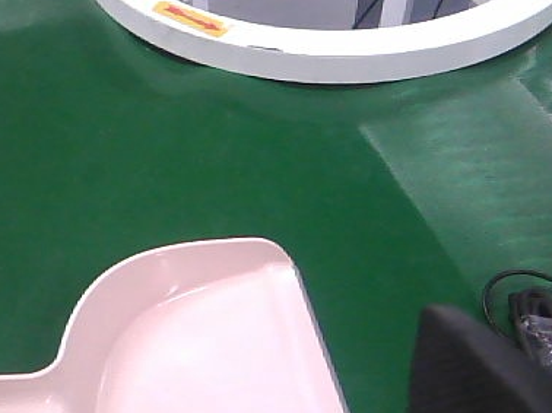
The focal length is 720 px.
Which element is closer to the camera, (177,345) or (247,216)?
(177,345)

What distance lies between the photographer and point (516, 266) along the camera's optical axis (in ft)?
1.771

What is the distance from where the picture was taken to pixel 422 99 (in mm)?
659

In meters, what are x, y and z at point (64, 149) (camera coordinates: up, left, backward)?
(0.049, 0.181, -0.602)

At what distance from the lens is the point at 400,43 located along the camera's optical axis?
2.153 feet

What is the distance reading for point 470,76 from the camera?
0.683 m

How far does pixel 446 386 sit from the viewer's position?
114 millimetres

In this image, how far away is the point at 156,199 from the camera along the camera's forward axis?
1.864 feet

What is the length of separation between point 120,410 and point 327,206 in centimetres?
22.5

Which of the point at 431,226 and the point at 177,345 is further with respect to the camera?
the point at 431,226

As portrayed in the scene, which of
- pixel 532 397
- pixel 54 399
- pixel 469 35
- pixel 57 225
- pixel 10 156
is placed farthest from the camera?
pixel 469 35

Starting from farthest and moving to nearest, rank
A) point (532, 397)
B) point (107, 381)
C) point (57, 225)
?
point (57, 225) → point (107, 381) → point (532, 397)

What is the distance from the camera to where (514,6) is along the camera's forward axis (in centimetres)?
69.9

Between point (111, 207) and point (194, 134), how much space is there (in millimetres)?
107

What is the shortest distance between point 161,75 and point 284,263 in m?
0.254

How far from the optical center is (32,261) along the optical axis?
1.703 ft

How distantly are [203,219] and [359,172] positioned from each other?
135 millimetres

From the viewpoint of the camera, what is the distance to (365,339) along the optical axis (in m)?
0.492

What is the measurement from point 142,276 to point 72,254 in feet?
0.285

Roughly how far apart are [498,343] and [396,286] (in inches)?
16.33

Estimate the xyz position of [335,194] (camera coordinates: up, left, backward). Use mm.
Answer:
(9, -46, -579)

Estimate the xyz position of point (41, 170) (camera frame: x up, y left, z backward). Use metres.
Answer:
(0.030, 0.196, -0.585)

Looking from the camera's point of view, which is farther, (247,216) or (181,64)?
(181,64)
